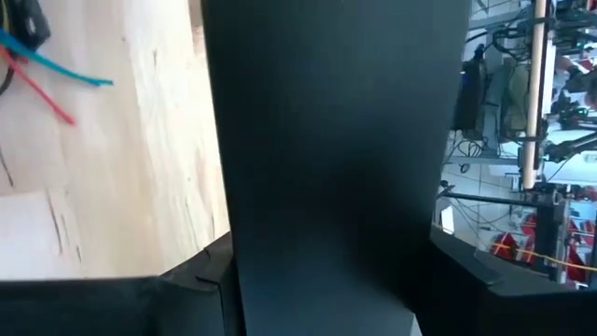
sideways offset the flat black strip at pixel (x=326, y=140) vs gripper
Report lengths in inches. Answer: 0.2 inches left
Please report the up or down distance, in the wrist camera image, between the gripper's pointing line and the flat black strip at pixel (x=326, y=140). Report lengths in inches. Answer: 1.6 inches up
